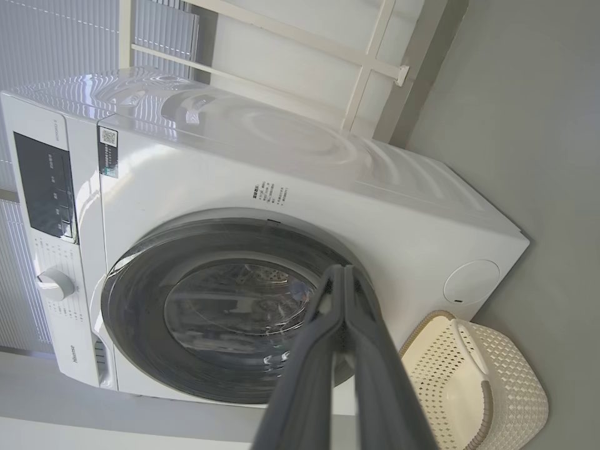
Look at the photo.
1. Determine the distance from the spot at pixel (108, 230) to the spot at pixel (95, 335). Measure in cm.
24.6 cm
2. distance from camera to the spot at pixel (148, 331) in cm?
55.5 cm
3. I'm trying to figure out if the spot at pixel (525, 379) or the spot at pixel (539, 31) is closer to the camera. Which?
The spot at pixel (525, 379)
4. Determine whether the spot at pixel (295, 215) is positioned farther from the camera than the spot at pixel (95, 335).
No
